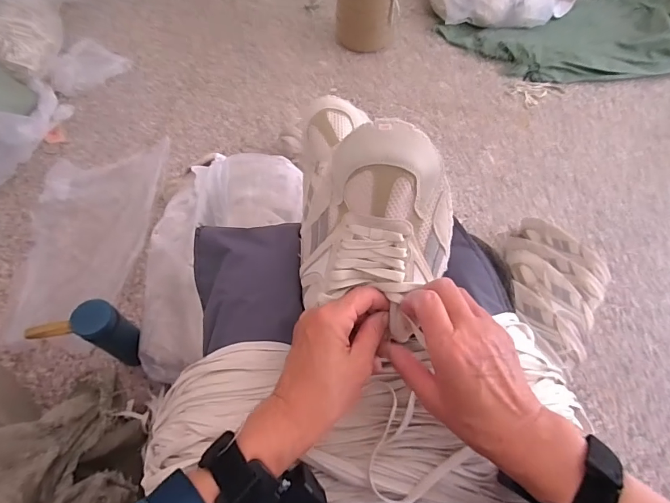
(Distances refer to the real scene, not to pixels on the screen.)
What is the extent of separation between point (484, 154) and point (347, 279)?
0.930 meters

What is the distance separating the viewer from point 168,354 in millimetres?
761

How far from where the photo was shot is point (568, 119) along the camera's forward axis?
1.215 metres

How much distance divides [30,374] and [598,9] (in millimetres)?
2078

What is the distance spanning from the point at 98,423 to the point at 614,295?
42.22 inches

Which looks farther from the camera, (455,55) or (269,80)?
(455,55)

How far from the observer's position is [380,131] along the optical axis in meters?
0.302

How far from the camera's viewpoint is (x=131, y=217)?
3.159 feet

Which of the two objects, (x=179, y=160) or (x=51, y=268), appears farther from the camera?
(x=179, y=160)

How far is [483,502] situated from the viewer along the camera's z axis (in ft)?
1.122

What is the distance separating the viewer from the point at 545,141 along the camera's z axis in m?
1.172

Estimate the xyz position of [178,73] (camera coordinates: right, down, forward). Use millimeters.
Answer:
(-480, -552, 1227)

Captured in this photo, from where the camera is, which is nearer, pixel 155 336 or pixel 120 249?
pixel 155 336

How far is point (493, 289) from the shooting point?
0.421m

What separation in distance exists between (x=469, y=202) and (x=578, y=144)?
421 mm

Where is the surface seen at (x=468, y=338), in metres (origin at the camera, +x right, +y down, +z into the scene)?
(0.097, 0.061, 0.298)

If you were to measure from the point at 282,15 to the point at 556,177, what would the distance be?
41.66 inches

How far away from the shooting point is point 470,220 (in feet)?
3.429

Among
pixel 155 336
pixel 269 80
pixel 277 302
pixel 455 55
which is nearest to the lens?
pixel 277 302

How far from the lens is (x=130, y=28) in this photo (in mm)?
1320

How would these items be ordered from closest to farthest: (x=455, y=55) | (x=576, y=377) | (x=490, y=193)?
1. (x=576, y=377)
2. (x=490, y=193)
3. (x=455, y=55)

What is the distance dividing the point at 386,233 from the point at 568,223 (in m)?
0.896

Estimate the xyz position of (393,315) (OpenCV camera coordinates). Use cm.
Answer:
(5.1, 5.4, 35.4)
